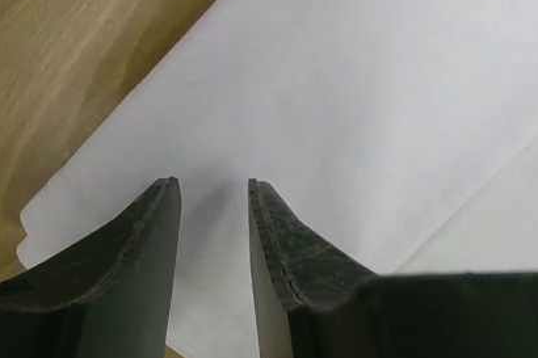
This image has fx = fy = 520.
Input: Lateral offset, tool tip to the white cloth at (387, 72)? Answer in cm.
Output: Taken left-right from the claw, the white cloth at (387, 72) is located 5.5 centimetres right.
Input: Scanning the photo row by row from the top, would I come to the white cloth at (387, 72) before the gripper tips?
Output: Yes.
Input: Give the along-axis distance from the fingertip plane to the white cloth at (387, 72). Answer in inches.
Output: Only counting the approach direction, the white cloth at (387, 72) is forward of the fingertip plane by 1.4 inches.
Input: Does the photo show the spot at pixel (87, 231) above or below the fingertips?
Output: In the photo, the spot at pixel (87, 231) is below the fingertips.
